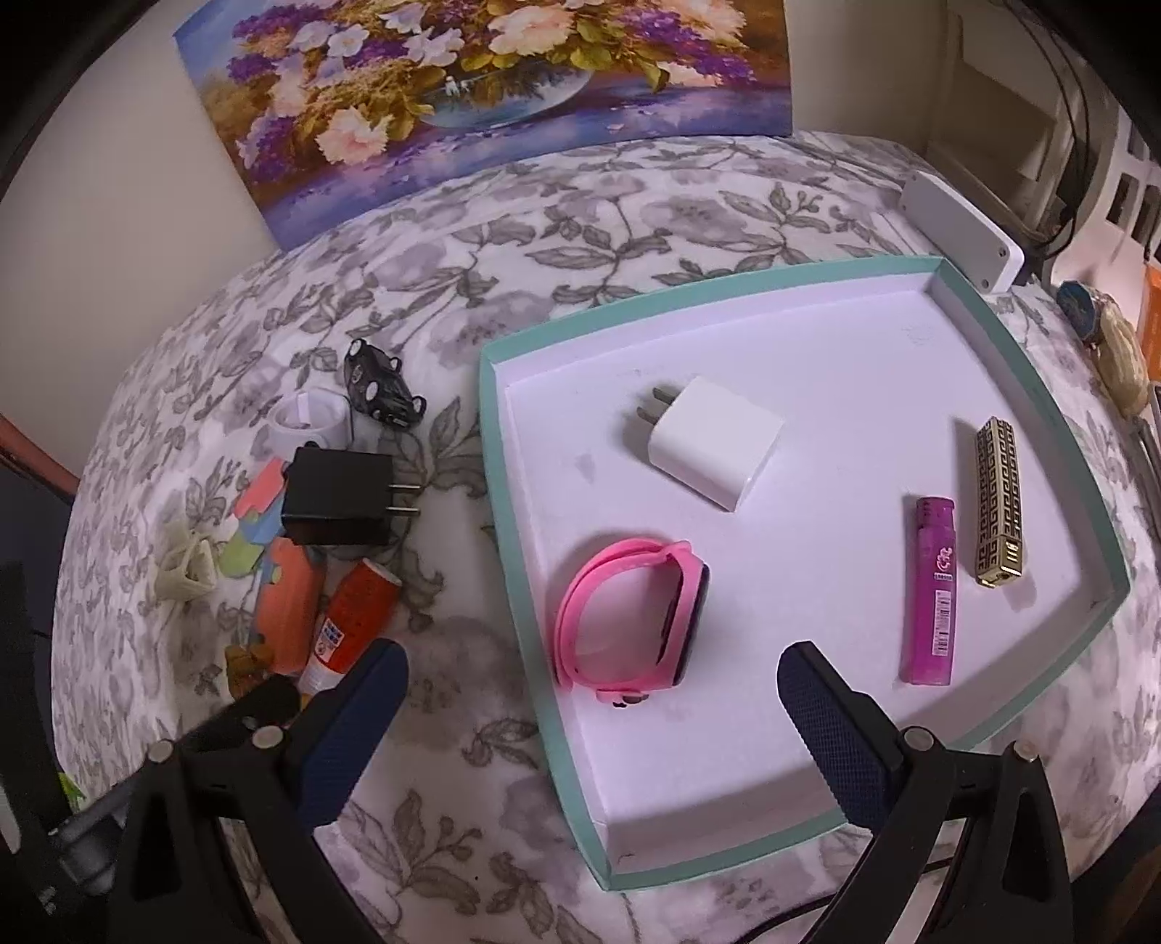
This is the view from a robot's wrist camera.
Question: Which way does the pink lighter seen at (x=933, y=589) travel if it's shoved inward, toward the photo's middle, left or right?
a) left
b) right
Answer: a

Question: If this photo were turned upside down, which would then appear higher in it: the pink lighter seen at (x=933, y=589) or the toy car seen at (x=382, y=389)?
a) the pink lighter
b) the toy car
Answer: a

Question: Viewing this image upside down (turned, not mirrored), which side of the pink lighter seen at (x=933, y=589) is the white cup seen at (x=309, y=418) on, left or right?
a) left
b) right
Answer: b

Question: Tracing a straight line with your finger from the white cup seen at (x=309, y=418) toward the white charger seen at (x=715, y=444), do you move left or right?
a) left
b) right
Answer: b

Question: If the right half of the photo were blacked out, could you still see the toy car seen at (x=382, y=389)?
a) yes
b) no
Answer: a

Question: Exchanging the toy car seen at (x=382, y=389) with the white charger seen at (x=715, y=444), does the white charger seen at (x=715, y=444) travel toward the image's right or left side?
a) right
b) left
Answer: b

